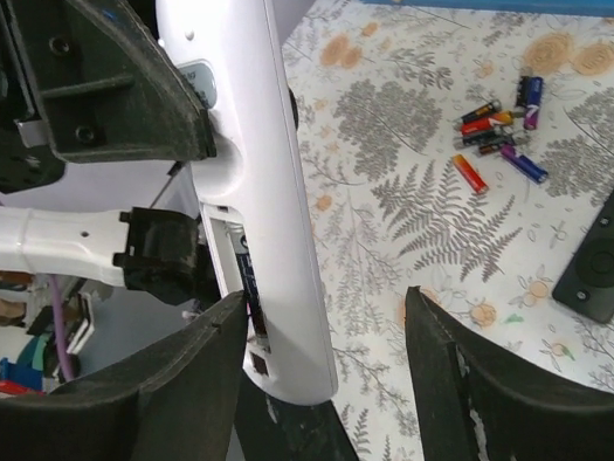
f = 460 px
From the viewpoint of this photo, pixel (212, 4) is 4.5 inches away.
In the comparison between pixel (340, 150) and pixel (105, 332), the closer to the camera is pixel (340, 150).
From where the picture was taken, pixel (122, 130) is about 6.3 inches away.
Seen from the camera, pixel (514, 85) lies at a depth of 15.0 inches.
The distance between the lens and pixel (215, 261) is 6.3 inches.
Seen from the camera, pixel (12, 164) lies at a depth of 11.0 inches.
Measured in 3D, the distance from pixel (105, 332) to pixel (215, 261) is 27.8 inches.
